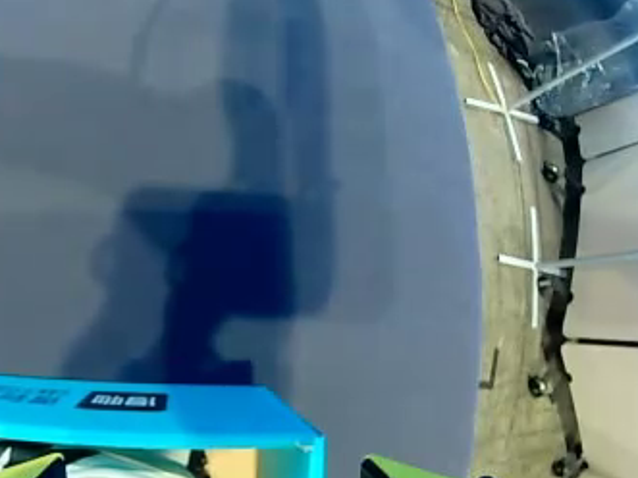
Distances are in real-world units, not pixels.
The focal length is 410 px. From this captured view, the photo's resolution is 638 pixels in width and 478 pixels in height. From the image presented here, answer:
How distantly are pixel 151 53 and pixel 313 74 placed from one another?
6.30 inches

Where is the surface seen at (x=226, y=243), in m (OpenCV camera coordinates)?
(-0.077, 0.004, 0.334)

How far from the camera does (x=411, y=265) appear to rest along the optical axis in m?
0.390

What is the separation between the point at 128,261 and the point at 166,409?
5.53 inches

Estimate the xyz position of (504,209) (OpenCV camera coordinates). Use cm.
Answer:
(72.2, -13.7, 146.6)

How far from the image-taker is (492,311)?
1.366 meters

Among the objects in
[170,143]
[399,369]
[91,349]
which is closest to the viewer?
[91,349]

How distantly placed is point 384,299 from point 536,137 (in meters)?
1.671

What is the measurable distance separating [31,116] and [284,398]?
345mm

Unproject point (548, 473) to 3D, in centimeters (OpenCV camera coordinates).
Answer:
(109.9, 93.3, 139.0)

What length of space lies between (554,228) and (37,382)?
6.027 feet

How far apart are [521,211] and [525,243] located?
12.8cm

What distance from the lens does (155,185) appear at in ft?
1.060

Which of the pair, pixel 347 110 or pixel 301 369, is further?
pixel 347 110

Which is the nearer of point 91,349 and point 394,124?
point 91,349

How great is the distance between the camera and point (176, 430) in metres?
0.176

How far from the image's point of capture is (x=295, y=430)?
0.195m

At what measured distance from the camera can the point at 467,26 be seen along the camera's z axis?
164.0 centimetres

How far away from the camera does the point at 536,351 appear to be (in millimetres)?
1427

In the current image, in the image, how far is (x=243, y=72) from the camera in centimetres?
37.1

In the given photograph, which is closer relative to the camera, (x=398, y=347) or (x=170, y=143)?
(x=170, y=143)

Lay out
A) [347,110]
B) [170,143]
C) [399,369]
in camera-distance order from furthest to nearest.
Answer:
[347,110]
[399,369]
[170,143]

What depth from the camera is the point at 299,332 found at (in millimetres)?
341
